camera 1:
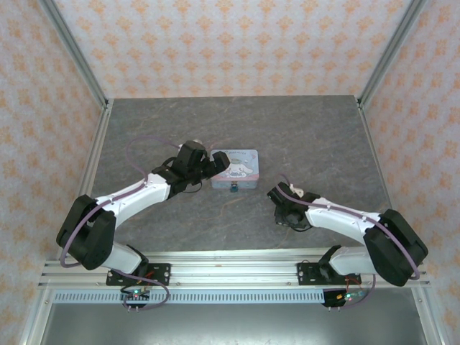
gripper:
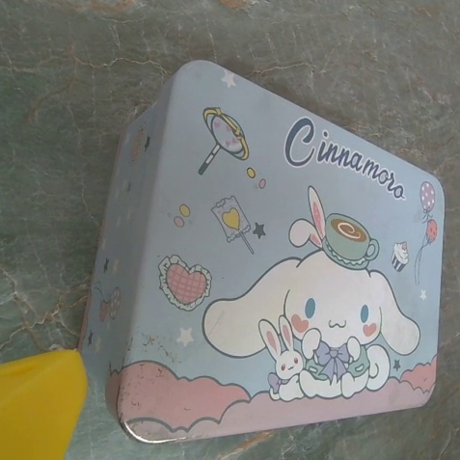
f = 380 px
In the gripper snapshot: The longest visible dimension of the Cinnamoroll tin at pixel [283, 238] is 181 millimetres.
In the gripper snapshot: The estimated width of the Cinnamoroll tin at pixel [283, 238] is 127 millimetres.
